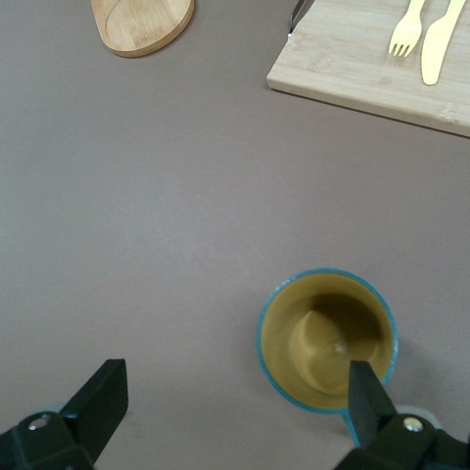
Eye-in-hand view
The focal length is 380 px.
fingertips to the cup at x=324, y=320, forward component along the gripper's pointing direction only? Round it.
About 15 cm.
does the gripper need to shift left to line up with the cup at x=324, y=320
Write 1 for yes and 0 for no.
0
